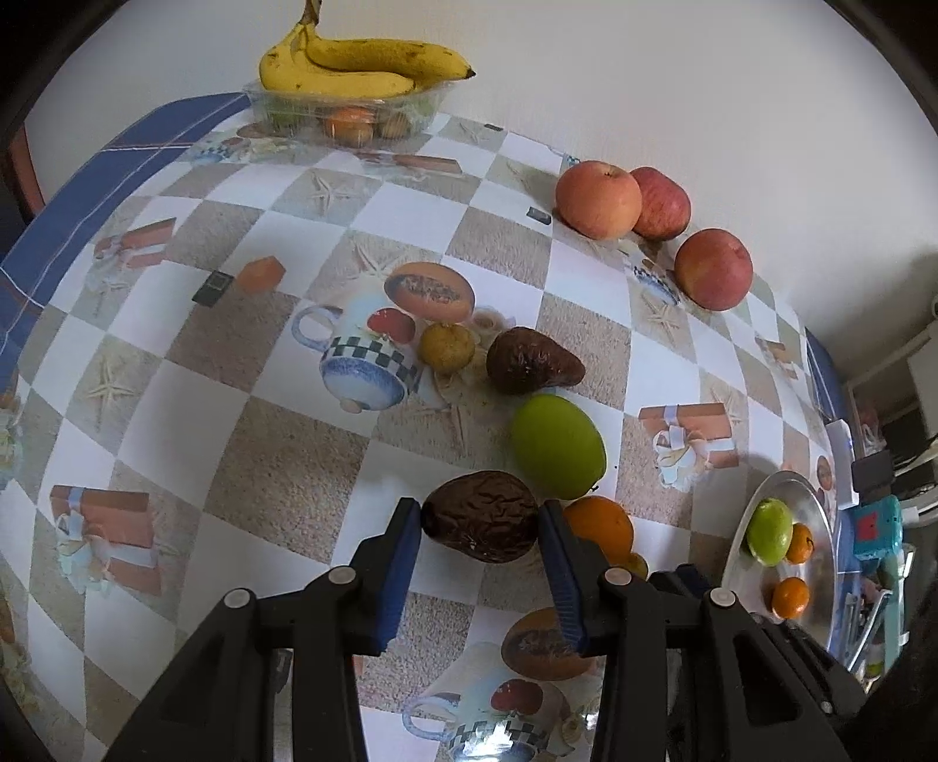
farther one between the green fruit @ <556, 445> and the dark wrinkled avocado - the green fruit
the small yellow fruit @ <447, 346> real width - 1.1in
